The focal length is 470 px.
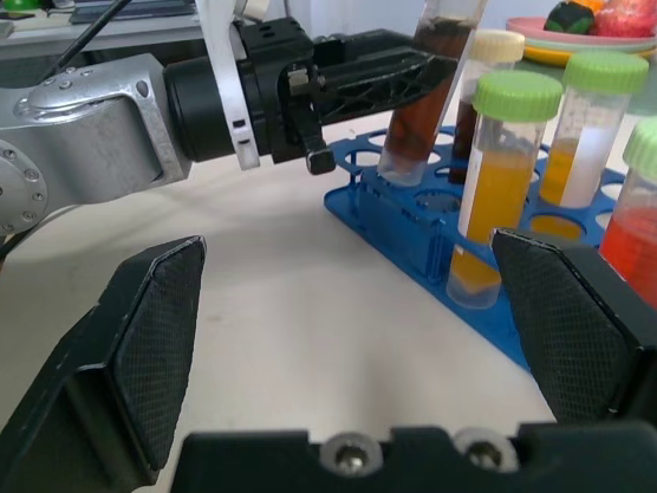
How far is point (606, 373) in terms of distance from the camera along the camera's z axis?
0.221 feet

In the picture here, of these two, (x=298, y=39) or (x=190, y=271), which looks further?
(x=298, y=39)

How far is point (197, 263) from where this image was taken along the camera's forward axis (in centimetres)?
9.9

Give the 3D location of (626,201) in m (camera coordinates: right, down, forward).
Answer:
(0.099, -0.015, 0.158)

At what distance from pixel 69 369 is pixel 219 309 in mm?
186

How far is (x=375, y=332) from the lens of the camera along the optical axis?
0.754 ft

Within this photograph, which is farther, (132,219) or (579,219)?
(132,219)

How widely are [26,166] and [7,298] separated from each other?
0.11 meters

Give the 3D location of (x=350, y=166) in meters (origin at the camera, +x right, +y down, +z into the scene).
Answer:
(0.014, -0.051, 0.297)

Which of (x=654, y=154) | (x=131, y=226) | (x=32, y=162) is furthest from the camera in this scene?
(x=131, y=226)

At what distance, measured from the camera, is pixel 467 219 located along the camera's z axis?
0.22 meters

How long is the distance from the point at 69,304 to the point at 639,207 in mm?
267

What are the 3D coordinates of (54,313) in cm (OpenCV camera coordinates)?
(-14.8, 3.6, 24.5)

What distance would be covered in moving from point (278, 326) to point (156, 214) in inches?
5.99

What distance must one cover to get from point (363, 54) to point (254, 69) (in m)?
0.05

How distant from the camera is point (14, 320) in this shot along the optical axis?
0.793ft

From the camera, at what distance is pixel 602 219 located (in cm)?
24.9

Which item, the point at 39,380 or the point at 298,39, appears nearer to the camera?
the point at 39,380

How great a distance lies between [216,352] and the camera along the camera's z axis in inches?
8.62

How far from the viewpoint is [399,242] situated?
0.891 feet

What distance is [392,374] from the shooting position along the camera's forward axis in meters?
0.21

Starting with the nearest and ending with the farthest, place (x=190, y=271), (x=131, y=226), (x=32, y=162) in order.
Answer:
(x=190, y=271) < (x=32, y=162) < (x=131, y=226)

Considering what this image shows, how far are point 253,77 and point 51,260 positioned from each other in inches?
7.40
